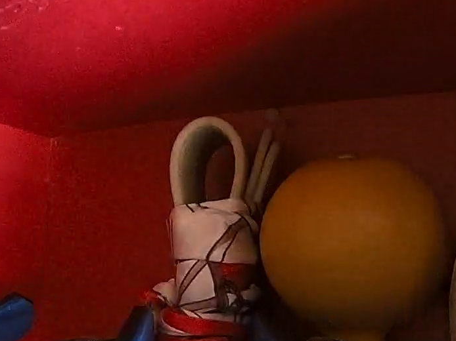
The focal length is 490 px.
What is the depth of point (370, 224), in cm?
12.3
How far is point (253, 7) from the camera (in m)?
0.120
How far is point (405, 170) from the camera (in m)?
0.132
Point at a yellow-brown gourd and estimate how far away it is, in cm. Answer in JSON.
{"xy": [353, 233], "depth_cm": 12.4}
